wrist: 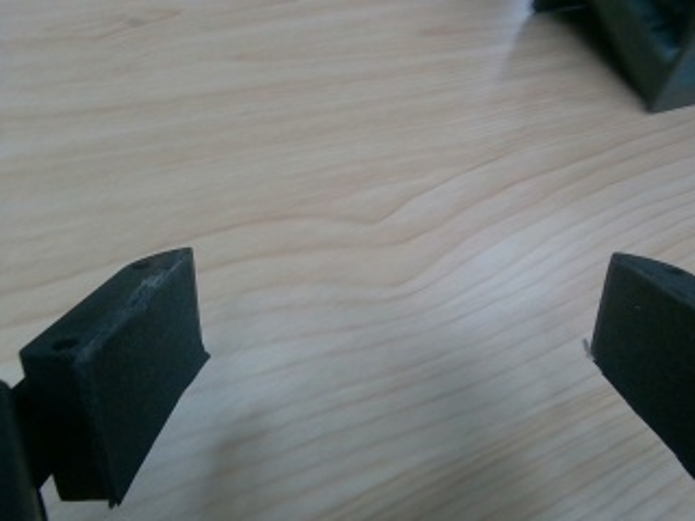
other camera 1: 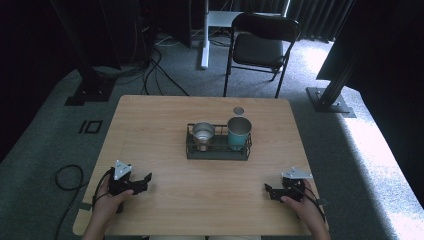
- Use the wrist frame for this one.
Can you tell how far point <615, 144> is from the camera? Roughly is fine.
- 7 inches
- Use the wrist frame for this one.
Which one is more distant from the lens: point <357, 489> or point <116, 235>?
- point <116, 235>
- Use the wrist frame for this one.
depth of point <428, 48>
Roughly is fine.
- 9 inches
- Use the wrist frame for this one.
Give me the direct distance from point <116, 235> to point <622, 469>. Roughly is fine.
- 6 inches
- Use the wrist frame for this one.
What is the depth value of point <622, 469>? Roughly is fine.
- 4 inches
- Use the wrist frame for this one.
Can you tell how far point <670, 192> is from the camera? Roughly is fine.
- 7 inches
